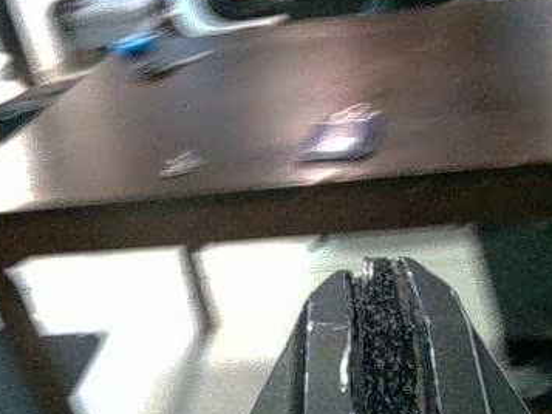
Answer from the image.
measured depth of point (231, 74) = 96.9 cm
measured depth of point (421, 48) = 94.7 cm
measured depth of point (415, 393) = 7.4 cm
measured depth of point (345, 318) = 8.8 cm
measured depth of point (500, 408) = 7.4 cm
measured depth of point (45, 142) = 82.7 cm
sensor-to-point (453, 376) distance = 7.6 cm
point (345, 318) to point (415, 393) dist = 1.7 cm
